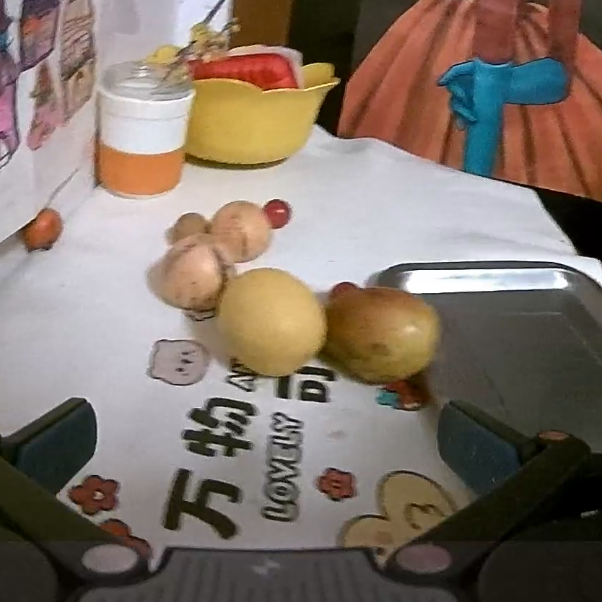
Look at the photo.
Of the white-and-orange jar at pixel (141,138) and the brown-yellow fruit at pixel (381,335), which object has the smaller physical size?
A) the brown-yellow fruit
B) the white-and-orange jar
A) the brown-yellow fruit
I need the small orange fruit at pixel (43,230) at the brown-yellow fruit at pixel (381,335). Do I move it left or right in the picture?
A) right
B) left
A) right
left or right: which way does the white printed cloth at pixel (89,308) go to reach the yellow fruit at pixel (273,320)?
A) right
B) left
A) right
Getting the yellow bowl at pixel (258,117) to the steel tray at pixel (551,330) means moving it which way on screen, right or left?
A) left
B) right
B) right
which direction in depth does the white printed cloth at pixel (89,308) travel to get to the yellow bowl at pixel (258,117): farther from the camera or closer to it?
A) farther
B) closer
A) farther
